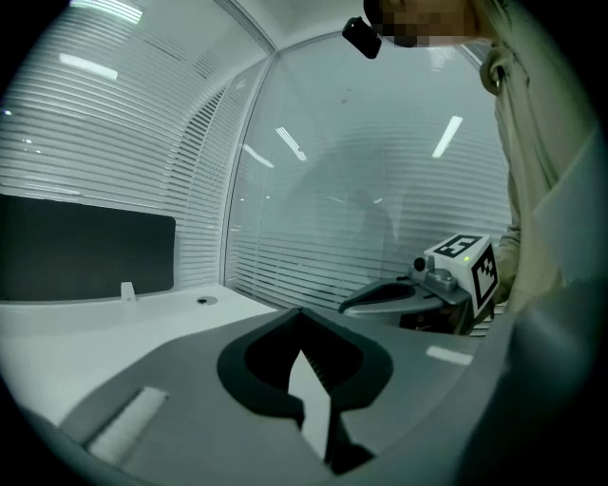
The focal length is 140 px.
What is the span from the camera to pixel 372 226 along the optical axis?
365mm

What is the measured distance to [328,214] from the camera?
0.420 metres

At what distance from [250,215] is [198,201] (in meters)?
0.214

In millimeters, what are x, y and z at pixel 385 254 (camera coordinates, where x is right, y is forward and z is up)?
(214, 350, -35)

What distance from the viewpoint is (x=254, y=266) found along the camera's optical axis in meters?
0.547

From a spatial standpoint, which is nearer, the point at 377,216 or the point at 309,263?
the point at 377,216

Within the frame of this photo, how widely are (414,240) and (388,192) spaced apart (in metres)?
0.147

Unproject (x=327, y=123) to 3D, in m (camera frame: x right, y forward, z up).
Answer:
(0.081, 0.418, 0.417)

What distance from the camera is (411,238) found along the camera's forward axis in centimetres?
32.1

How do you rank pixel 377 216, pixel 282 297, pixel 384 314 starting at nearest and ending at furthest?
pixel 384 314, pixel 377 216, pixel 282 297

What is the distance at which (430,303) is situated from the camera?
0.102 metres

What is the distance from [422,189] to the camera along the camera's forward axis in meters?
0.306

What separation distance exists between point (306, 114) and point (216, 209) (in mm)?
534

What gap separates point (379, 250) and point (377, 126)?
38.6 cm

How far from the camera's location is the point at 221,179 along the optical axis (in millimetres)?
541

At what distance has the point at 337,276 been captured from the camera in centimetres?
40.5

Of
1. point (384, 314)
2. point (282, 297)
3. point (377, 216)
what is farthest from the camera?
point (282, 297)

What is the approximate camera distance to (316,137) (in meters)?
0.435

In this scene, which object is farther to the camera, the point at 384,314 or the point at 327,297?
the point at 327,297

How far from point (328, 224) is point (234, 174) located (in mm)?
498

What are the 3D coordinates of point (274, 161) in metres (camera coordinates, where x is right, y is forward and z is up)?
(-0.118, 0.510, 0.312)

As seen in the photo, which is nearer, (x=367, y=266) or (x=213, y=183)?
(x=367, y=266)

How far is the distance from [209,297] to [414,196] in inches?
27.64
